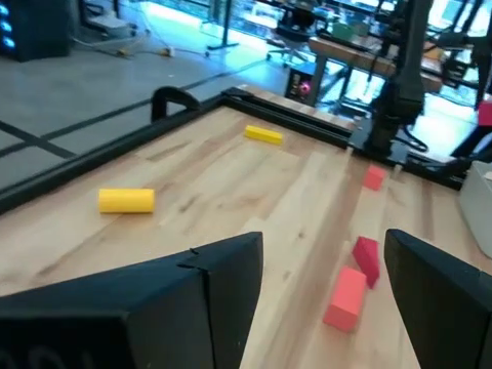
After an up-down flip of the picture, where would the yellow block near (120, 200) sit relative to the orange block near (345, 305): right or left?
Left.
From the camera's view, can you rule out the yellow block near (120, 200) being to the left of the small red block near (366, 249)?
No.
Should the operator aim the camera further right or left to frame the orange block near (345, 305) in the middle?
Right.
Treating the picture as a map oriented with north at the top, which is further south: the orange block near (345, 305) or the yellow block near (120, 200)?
The orange block.
